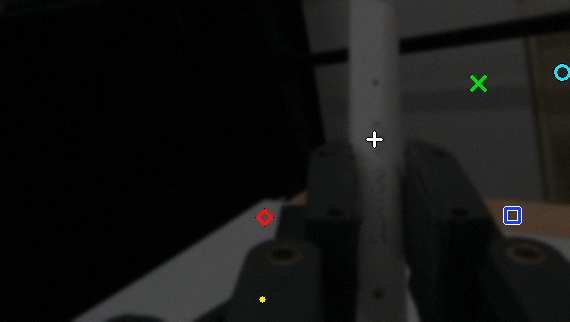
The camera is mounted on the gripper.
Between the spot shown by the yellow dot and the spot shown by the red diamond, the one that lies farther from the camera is the spot shown by the red diamond.
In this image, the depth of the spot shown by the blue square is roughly 46.4 centimetres.
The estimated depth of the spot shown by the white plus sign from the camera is 11.1 centimetres.
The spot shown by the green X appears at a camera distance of 136.5 centimetres.
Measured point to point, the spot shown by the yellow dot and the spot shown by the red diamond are 53.1 centimetres apart.
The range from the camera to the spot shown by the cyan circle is 122.4 centimetres.
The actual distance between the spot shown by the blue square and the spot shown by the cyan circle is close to 97.9 centimetres.
